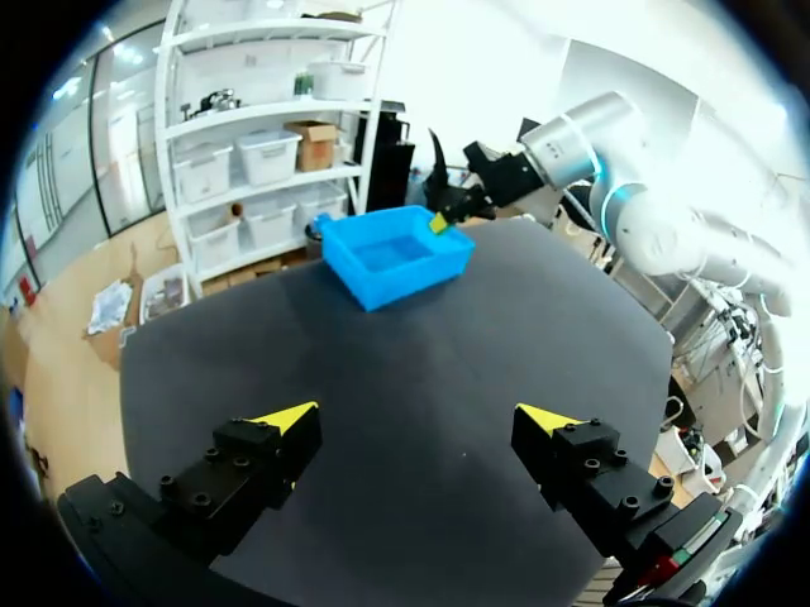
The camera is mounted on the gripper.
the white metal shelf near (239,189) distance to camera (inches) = 38.8
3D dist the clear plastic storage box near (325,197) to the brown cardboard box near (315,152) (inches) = 15.4
